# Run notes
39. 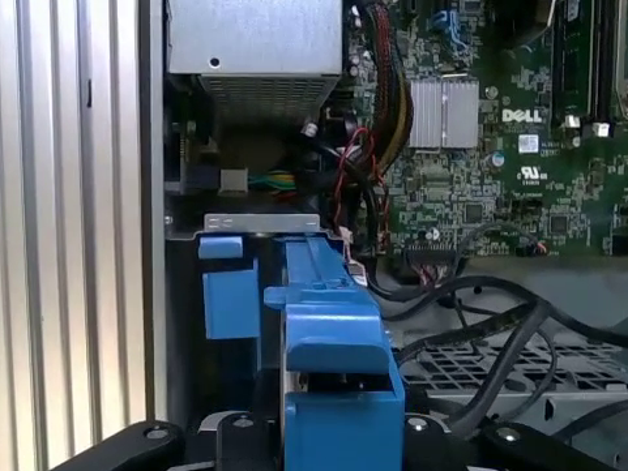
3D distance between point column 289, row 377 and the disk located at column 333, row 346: 1 cm.
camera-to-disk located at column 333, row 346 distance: 10 cm.
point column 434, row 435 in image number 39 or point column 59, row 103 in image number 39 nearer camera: Point column 434, row 435 in image number 39.
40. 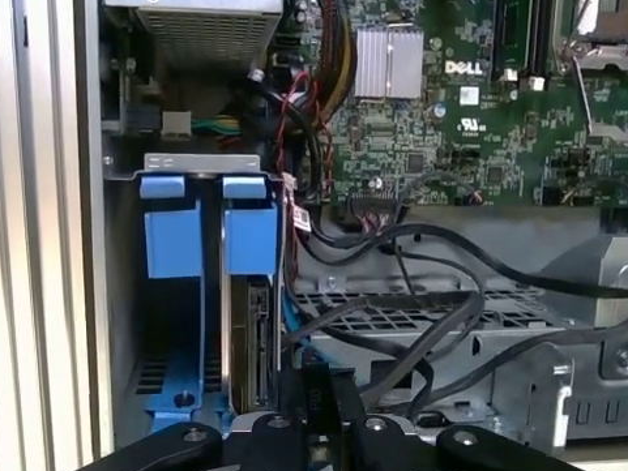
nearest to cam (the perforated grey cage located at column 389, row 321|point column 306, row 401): Point column 306, row 401.
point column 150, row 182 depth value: 19 cm.
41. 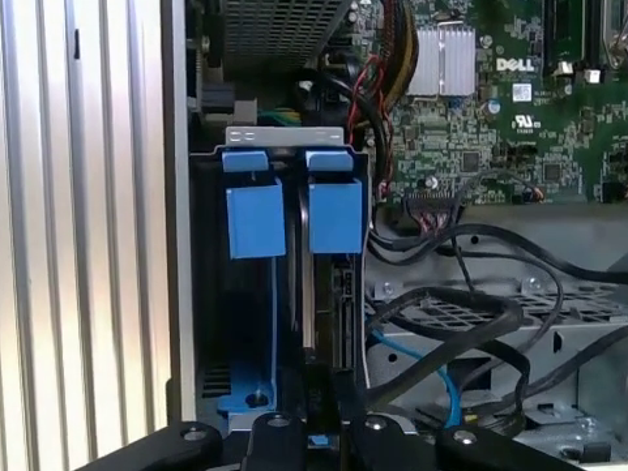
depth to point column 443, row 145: 34 cm.
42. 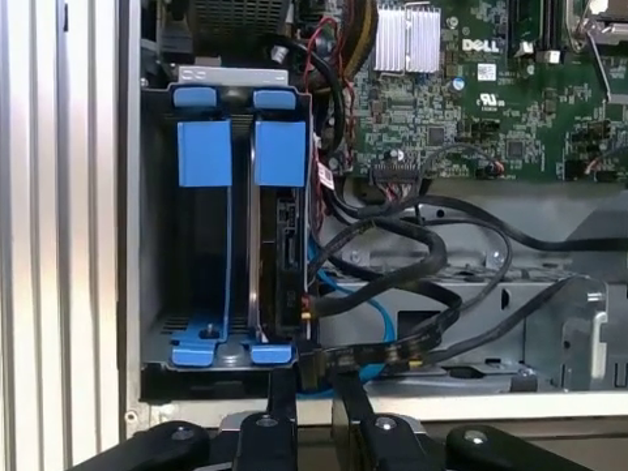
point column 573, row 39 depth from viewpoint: 37 cm.
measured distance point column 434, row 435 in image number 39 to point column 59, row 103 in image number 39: 32 cm.
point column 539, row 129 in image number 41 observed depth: 35 cm.
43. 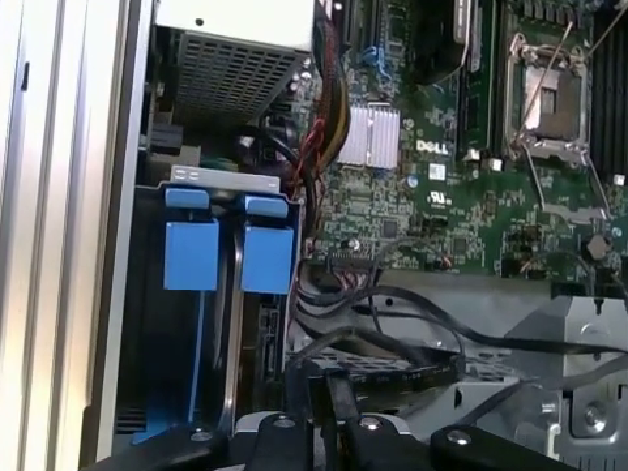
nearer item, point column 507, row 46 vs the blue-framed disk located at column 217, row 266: The blue-framed disk located at column 217, row 266.
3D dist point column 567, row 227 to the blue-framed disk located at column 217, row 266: 32 cm.
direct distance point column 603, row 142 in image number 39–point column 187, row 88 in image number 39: 28 cm.
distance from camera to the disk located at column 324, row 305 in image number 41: 20 cm.
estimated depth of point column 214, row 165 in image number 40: 19 cm.
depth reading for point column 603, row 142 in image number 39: 35 cm.
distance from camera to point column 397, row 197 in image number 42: 35 cm.
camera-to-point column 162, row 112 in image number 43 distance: 23 cm.
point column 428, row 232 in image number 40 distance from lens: 37 cm.
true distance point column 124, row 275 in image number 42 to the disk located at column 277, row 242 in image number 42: 6 cm.
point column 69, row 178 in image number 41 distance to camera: 32 cm.
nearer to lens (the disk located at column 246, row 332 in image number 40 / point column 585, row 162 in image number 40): The disk located at column 246, row 332 in image number 40.
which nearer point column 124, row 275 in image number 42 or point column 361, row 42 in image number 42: Point column 124, row 275 in image number 42.
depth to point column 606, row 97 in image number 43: 44 cm.
